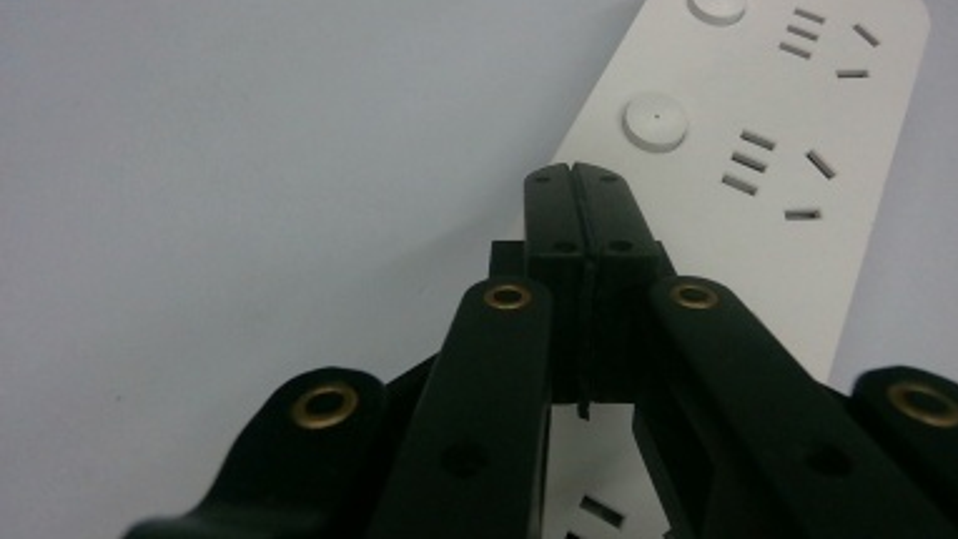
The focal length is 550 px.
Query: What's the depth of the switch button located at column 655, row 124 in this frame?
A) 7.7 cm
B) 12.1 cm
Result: B
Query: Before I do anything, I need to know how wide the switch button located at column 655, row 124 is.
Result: 1.5 cm.
